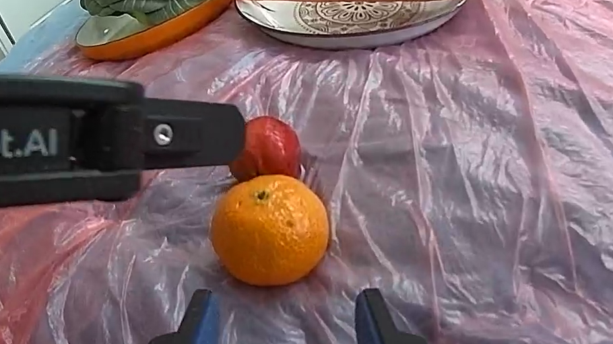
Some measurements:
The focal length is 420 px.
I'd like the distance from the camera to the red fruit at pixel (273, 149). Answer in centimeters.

18.0 cm

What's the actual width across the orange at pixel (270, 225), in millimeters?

45 mm

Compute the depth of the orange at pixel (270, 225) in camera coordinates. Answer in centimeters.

14.5 cm

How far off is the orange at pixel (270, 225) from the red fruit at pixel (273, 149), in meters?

0.045 m

